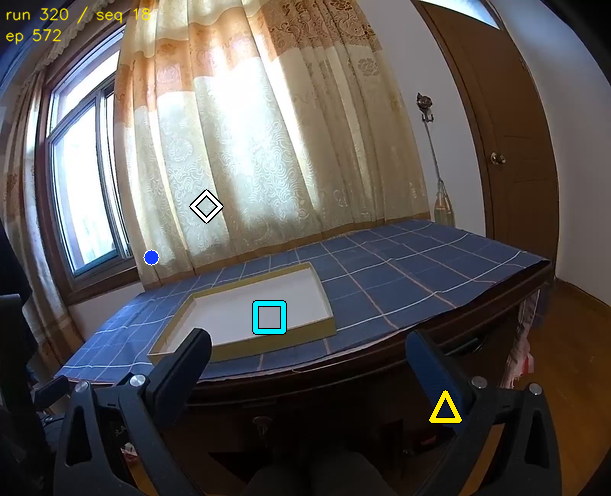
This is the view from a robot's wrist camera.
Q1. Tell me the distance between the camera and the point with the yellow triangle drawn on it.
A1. Approximately 6.2 cm

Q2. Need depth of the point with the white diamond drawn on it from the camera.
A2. Approximately 73.0 cm

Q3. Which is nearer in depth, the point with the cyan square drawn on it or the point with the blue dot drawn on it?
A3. The point with the cyan square drawn on it

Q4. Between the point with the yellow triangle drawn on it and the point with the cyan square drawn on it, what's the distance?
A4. Approximately 35.9 cm

